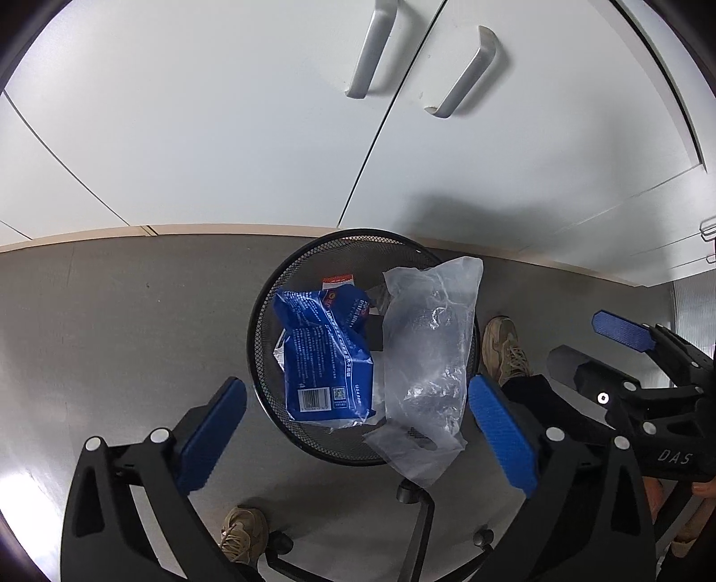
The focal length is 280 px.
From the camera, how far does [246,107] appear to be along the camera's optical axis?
0.546 feet

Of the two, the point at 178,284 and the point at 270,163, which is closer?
the point at 270,163

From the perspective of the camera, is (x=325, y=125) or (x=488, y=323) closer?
(x=325, y=125)

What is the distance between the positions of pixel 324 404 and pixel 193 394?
351 mm

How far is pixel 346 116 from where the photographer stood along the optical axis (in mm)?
188

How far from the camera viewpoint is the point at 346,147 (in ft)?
0.757

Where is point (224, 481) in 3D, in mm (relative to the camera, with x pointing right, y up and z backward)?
(-265, -361, -418)

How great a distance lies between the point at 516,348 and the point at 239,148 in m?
0.619

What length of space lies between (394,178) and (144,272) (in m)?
0.506

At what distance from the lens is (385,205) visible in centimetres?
35.1

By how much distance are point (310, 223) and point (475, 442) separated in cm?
59.6

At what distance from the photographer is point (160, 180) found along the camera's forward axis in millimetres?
245

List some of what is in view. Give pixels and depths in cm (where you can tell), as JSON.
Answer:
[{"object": "clear plastic bag", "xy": [425, 358]}, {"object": "black wire-mesh bin", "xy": [264, 340]}, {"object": "red Colgate box", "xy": [338, 282]}, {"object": "blue wrapper", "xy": [322, 358], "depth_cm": 24.2}]

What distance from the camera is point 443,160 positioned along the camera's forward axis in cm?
24.4

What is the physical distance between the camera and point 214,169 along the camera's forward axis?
0.246 meters

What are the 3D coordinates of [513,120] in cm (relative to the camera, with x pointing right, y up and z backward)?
(13.1, 15.0, -16.8)

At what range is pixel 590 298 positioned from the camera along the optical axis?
77.3 cm
